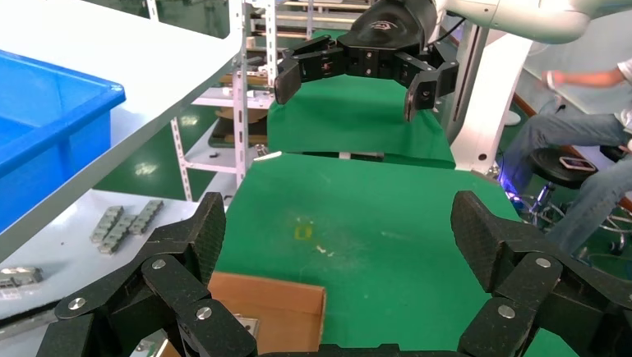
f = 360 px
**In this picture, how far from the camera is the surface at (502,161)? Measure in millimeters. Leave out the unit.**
2148

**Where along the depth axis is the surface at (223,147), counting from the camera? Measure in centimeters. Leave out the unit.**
185

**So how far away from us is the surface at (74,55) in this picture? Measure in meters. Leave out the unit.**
0.52

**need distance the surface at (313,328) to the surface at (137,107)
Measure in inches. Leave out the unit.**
15

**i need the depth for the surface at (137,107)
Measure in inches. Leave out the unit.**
17

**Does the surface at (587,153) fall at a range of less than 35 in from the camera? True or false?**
false

